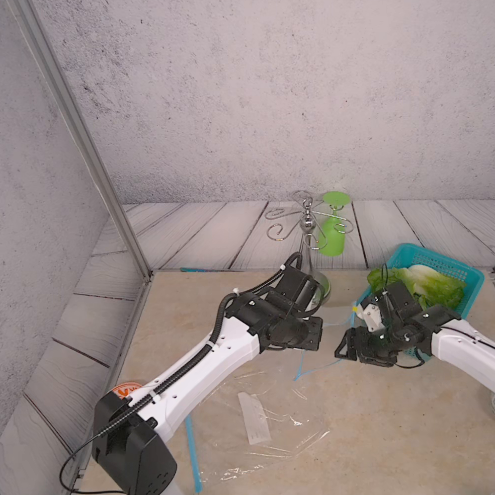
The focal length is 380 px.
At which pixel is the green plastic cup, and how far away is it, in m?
(331, 235), 1.083 m
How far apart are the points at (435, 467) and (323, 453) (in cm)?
25.3
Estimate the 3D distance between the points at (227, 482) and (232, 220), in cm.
70.7
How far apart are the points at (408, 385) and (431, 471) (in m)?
0.209
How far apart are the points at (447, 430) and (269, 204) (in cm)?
76.1
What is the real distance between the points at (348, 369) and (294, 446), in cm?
24.7
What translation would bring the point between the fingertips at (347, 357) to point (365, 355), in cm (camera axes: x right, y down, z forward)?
2.2, -2.0, -10.6
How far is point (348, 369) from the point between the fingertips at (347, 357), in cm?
16.1
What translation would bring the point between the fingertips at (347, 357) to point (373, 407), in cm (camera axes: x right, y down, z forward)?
7.5, 13.8, 7.7
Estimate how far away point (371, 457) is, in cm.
85.5
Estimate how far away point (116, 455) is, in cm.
46.6
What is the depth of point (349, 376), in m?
0.984
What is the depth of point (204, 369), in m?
0.483
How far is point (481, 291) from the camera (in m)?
1.056
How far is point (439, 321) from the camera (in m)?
0.616
